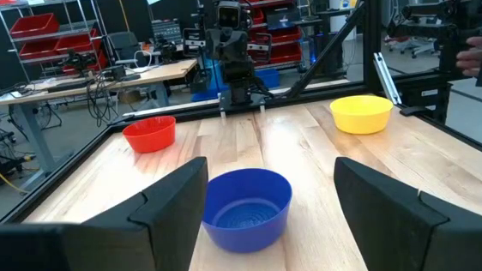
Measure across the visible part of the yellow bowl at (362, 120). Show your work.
Physical size ≈ 10.3 cm
Edge pixels: (333, 114), (389, 114)
Size in pixels = 389 - 333 = 56 px
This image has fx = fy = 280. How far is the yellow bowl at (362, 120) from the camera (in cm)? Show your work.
Depth = focal length × physical size / size in pixels = 280 × 10.3 / 56 = 51.5 cm
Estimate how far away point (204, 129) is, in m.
0.693
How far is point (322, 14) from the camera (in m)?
3.621
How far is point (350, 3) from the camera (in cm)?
361.5
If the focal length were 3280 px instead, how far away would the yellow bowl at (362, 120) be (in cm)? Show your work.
Depth = focal length × physical size / size in pixels = 3280 × 10.3 / 56 = 603.3 cm
